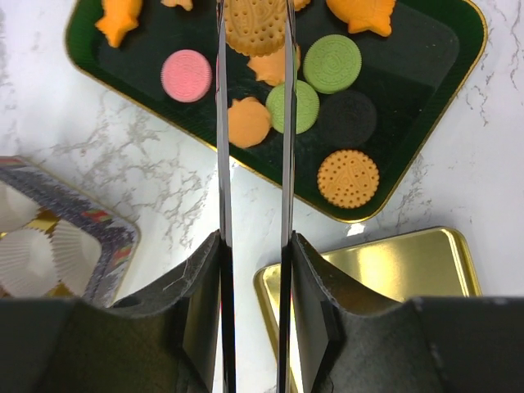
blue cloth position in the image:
Not visible.
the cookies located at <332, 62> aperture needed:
4.7 cm.
